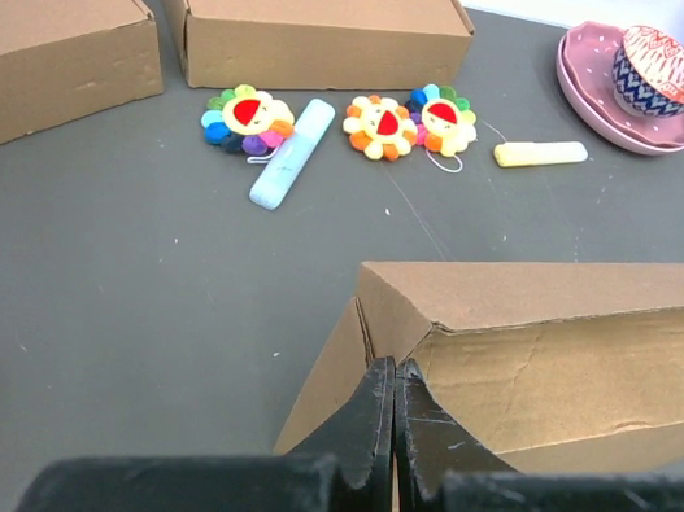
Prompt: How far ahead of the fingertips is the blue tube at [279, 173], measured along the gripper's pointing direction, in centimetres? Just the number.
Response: 24.6

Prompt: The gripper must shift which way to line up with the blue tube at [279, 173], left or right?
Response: left

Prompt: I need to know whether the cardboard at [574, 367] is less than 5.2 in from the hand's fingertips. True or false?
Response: true

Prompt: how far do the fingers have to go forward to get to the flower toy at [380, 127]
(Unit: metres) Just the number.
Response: 0.322

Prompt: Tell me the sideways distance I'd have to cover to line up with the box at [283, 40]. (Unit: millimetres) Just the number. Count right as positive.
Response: -92

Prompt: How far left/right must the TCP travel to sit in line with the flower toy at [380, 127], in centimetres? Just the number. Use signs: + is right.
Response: -1.4

